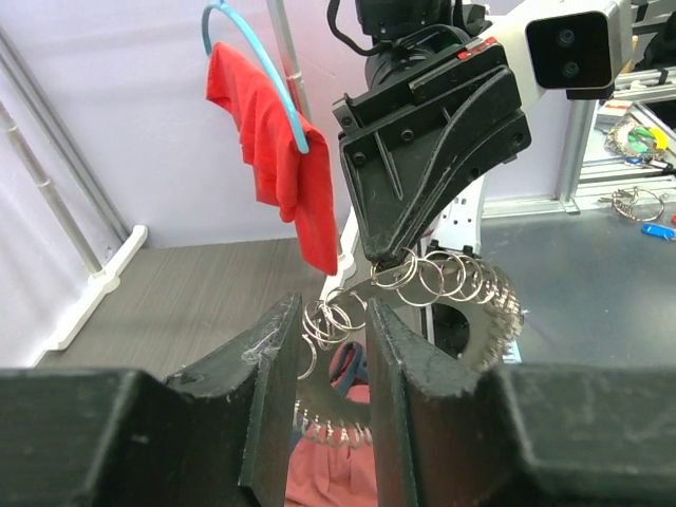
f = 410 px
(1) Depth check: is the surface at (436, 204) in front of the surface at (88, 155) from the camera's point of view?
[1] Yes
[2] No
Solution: 1
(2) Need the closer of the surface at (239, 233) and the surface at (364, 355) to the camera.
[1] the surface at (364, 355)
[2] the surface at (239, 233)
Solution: 1
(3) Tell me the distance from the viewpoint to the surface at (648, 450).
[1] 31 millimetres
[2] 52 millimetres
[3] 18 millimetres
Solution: 1
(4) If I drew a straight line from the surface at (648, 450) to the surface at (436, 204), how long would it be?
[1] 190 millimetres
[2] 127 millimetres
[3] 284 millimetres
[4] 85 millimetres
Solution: 1
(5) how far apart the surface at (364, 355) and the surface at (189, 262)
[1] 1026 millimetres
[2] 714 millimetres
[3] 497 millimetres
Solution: 3
